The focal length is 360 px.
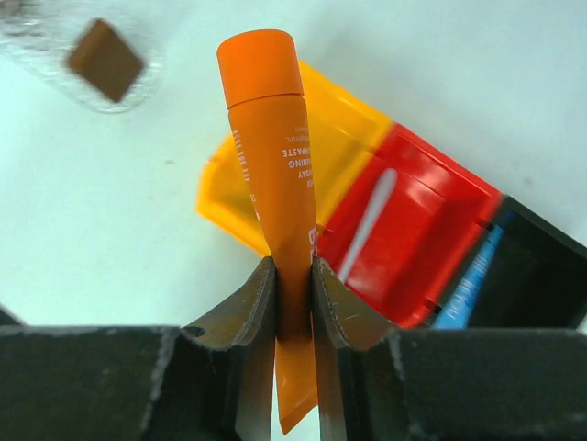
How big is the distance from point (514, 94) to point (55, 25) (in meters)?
0.550

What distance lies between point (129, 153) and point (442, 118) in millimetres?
365

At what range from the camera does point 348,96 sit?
0.338 meters

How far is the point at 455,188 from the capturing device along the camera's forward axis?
0.357 metres

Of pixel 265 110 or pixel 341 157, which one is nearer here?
pixel 265 110

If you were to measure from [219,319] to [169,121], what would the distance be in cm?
38.7

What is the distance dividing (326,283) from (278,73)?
7.0 cm

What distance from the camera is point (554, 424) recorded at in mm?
29

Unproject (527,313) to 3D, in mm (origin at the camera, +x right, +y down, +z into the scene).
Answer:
(242, 95, 372)

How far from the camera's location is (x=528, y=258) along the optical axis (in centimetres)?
38.6

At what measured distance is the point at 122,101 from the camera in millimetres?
419

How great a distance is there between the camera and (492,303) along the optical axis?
388mm

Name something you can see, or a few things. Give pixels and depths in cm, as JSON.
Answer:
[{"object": "red bin", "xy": [431, 207], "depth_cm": 40.0}, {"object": "orange tube", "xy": [273, 147], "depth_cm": 12.0}]

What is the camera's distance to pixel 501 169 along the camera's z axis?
40.4cm

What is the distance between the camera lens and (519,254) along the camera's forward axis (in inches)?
15.26

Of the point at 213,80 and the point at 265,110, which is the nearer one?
the point at 265,110

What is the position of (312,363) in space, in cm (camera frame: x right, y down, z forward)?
(0.5, 5.2, 13.4)

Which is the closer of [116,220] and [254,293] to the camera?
[254,293]
